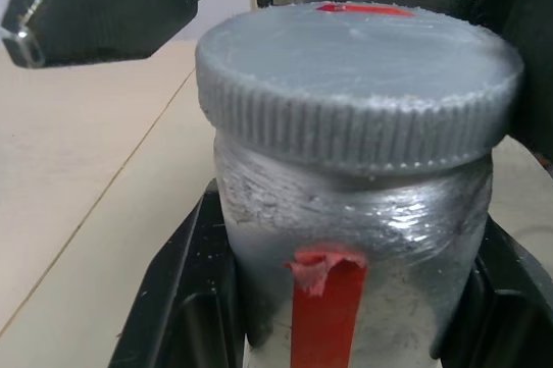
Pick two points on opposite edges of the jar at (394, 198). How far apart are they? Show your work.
Physical span ≈ 4.0 cm
Edge pixels: (220, 198), (489, 198)
Span in the image = 489 - 220 = 269 px
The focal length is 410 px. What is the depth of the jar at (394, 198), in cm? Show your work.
Depth = focal length × physical span / span in the image = 410 × 4.0 / 269 = 6.1 cm
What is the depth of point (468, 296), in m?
0.063
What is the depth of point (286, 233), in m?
0.056
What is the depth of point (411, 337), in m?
0.063
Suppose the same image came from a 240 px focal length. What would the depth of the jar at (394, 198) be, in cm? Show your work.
Depth = focal length × physical span / span in the image = 240 × 4.0 / 269 = 3.6 cm
